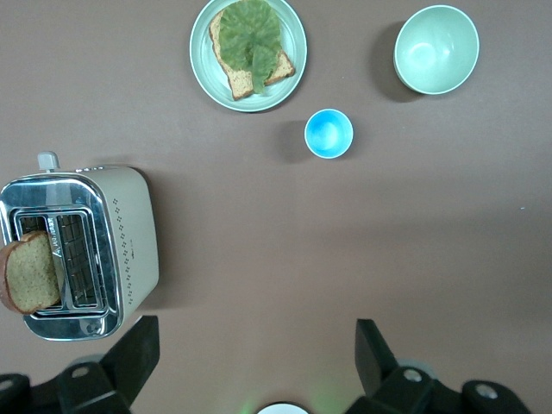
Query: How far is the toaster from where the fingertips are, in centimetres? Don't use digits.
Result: forty-two centimetres
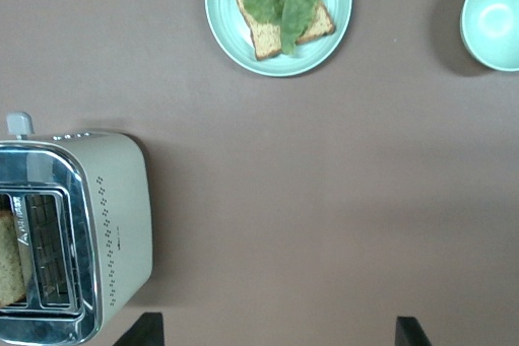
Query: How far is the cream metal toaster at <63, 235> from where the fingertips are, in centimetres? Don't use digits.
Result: thirty-nine centimetres
